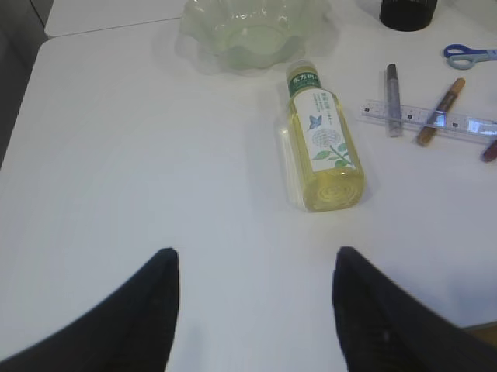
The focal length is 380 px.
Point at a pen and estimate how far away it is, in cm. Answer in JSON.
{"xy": [392, 80], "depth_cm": 51.3}
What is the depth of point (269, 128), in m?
0.494
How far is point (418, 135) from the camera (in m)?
0.462
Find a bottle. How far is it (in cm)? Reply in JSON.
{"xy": [327, 159], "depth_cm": 37.6}
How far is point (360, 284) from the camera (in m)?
0.093
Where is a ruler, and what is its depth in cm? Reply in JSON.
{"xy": [456, 125], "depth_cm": 45.4}
